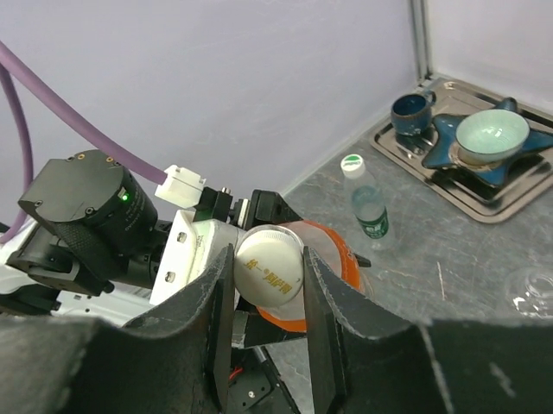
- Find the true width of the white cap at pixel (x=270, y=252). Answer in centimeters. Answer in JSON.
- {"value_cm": 2.4}
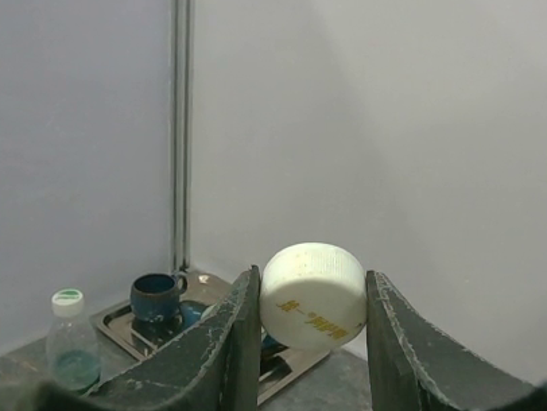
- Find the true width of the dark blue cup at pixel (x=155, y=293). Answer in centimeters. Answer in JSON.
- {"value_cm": 7.9}
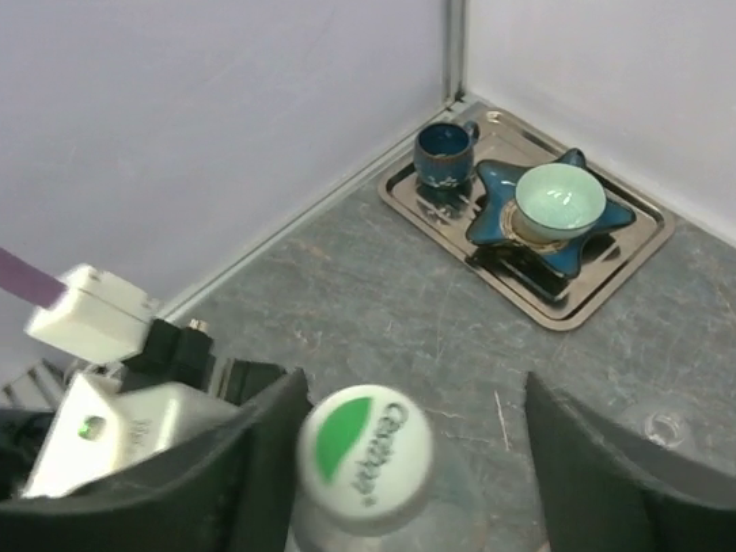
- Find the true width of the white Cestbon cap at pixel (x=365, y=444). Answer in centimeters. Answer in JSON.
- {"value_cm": 3.0}
